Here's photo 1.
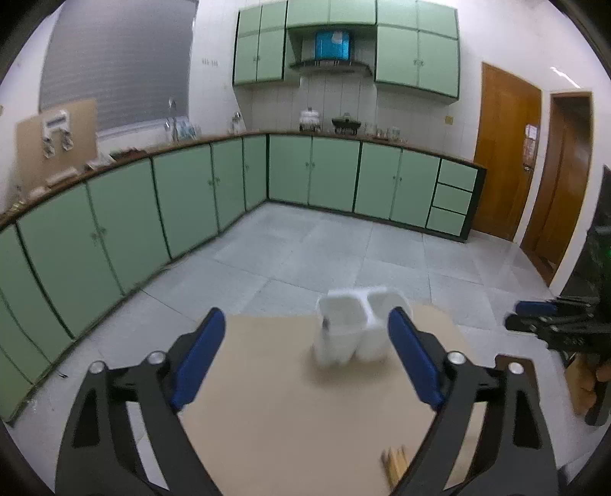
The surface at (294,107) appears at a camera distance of 2.4 m.
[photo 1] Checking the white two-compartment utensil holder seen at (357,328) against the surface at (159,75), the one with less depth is the white two-compartment utensil holder seen at (357,328).
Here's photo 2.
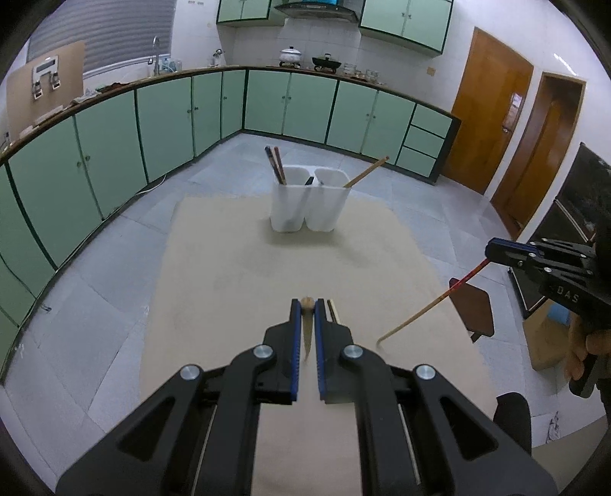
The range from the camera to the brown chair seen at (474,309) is 0.8 m.
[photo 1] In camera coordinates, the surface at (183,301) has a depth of 1.2 m.
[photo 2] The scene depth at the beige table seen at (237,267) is 0.4 m.
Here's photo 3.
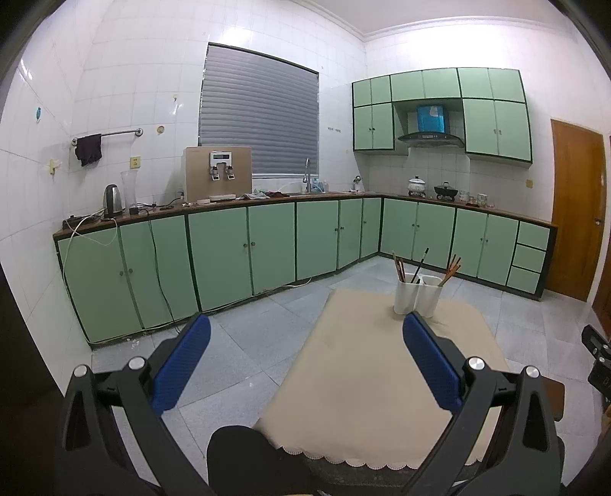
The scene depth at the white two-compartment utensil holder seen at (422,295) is 0.7 m.
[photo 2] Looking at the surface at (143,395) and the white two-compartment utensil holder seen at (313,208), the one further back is the white two-compartment utensil holder seen at (313,208).
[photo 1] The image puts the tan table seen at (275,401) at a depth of 0.3 m.
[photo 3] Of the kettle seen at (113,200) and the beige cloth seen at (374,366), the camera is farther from the kettle.
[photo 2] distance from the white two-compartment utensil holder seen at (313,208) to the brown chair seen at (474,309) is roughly 0.8 m
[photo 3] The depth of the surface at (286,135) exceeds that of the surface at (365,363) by 1.8 m.
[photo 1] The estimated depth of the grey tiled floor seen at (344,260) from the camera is 1.6 m.
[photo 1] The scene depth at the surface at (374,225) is 2.2 m.
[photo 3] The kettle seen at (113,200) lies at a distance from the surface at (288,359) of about 1.5 m.
